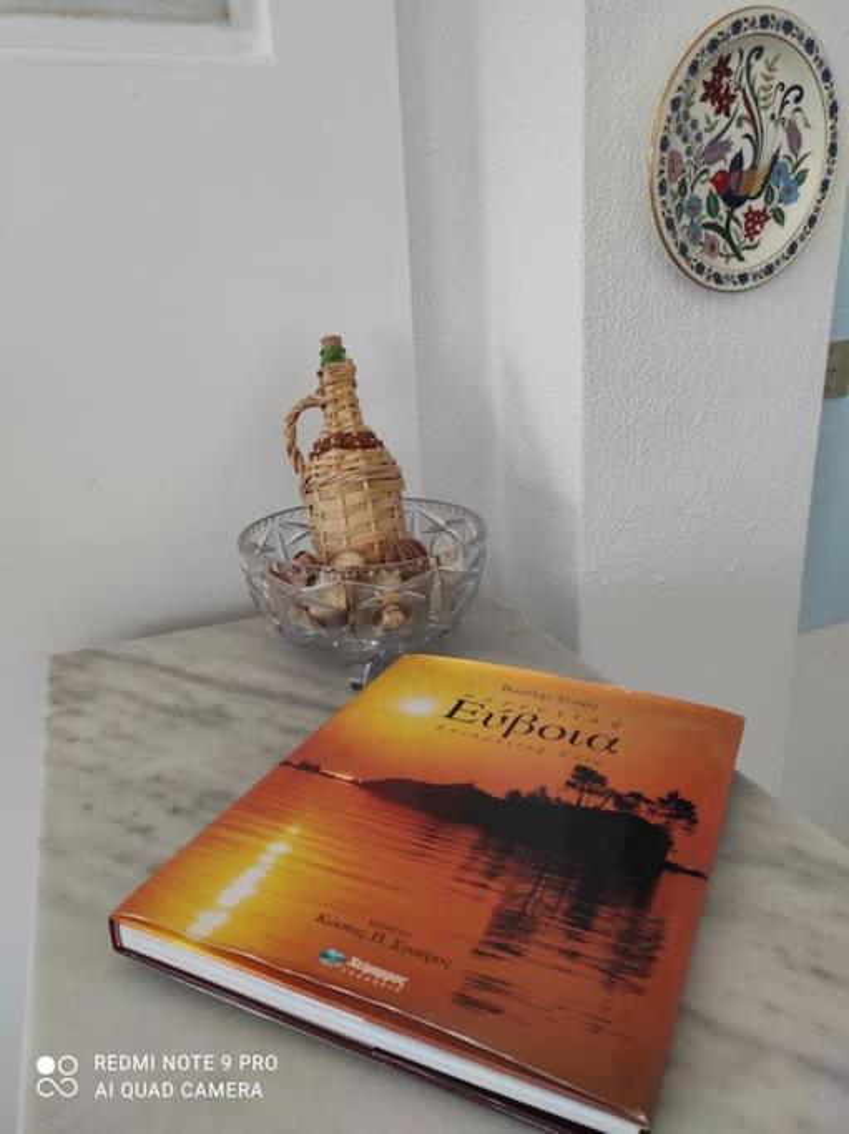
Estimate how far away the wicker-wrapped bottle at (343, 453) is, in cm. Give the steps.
Edges: (322, 338), (384, 561)
Physical size ≈ 18.3 cm
Size in pixels = √((384 - 322)² + (561 - 338)²) = 231 px
Focal length ≈ 860 px
Depth = focal length × physical size / size in pixels = 860 × 18.3 / 231 = 68.1 cm
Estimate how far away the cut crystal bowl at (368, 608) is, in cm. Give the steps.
Edges: (240, 565), (484, 565)
Physical size ≈ 19.0 cm
Size in pixels = 484 - 240 = 244 px
Depth = focal length × physical size / size in pixels = 860 × 19.0 / 244 = 67.0 cm
